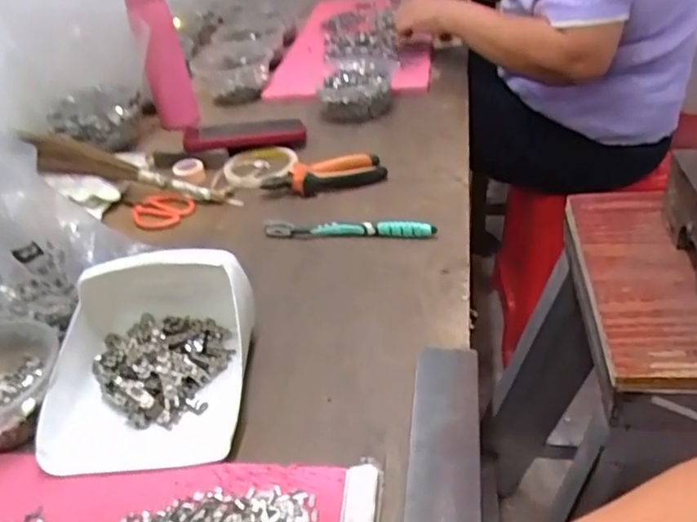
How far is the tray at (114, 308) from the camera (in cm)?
51.0
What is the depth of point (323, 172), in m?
0.770
